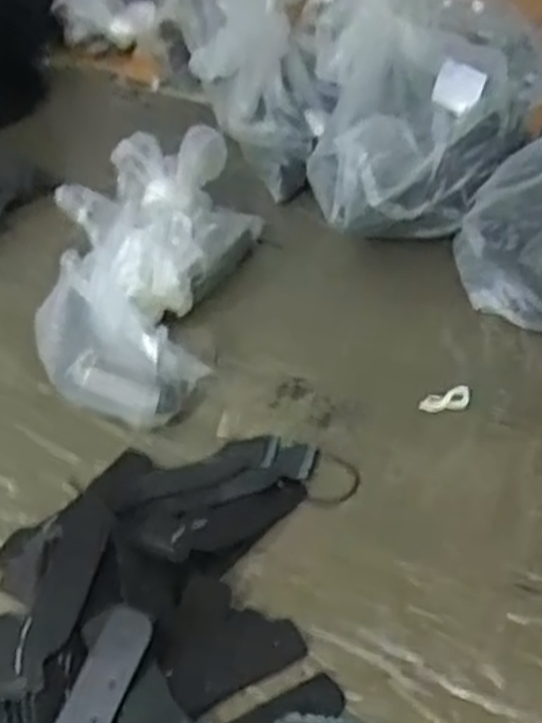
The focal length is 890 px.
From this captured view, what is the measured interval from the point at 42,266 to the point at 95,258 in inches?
4.76

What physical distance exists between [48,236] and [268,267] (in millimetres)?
205

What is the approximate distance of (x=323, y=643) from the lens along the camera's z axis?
18.62 inches

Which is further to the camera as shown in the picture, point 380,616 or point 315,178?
point 315,178

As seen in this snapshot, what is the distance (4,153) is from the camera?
37.43 inches

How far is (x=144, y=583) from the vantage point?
0.495 meters

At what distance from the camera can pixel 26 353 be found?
0.719 meters

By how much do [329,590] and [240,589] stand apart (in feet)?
0.177

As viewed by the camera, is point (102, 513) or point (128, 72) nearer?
point (102, 513)

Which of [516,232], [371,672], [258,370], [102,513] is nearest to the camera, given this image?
[371,672]

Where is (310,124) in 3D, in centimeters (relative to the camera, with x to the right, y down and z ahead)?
(3.7, -19.9, 82.4)

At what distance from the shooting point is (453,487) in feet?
1.829

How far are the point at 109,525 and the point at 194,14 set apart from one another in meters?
0.430

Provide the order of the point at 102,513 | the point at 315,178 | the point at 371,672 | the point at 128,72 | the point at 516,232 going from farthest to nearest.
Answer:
the point at 128,72 > the point at 315,178 > the point at 516,232 > the point at 102,513 > the point at 371,672

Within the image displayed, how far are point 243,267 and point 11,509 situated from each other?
28.9cm

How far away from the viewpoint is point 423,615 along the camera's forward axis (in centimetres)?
47.8

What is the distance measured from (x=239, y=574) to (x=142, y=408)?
155mm

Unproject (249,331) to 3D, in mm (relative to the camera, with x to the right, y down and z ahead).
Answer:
(-15, -20, 716)

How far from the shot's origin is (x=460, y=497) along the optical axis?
0.550 m

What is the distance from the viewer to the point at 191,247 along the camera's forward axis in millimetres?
693

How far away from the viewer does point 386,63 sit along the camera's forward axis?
72.8 centimetres

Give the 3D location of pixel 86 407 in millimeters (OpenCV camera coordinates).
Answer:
(-132, 36, 662)

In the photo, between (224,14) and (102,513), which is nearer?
(102,513)
